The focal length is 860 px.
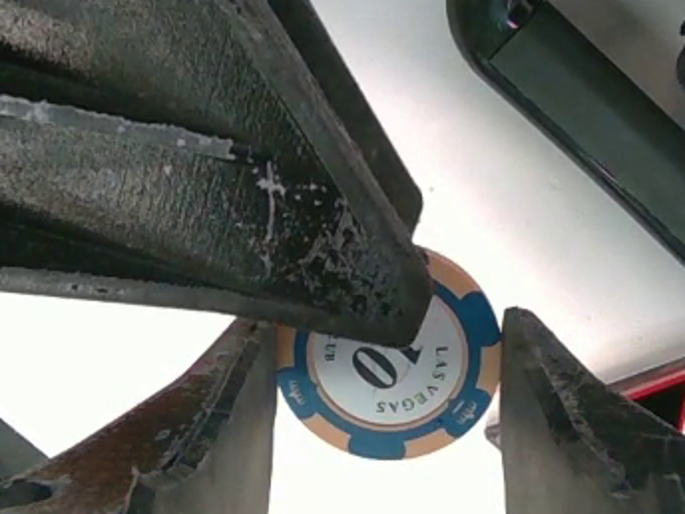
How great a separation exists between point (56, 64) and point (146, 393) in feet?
0.55

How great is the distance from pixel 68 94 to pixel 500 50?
143mm

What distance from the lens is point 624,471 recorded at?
78 millimetres

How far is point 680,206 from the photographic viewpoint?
22.7cm

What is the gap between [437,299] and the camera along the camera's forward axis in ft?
0.48

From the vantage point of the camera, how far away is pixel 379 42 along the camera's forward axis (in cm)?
24.3

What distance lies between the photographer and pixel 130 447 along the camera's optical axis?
88 millimetres

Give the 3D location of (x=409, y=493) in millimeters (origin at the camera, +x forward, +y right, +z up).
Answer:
(262, 21, -71)

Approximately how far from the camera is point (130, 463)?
0.08m

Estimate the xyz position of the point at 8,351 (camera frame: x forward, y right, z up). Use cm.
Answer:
(26.0, -9.7, -2.8)

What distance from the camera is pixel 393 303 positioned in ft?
0.41

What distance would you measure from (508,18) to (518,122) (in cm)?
3.5

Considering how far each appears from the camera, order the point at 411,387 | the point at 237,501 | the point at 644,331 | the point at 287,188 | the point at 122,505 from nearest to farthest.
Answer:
the point at 122,505 < the point at 237,501 < the point at 287,188 < the point at 411,387 < the point at 644,331

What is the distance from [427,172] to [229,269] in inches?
5.30

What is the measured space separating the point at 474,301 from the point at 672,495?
0.246 feet

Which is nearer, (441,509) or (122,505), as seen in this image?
(122,505)

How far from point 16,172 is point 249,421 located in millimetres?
47

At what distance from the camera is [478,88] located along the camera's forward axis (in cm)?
24.3

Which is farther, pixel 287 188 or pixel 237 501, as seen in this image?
pixel 287 188

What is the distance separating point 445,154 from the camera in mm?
246

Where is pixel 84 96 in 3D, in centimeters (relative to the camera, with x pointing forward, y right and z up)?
(10.9, -3.2, 2.0)

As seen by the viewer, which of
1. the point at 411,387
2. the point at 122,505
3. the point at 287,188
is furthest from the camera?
the point at 411,387
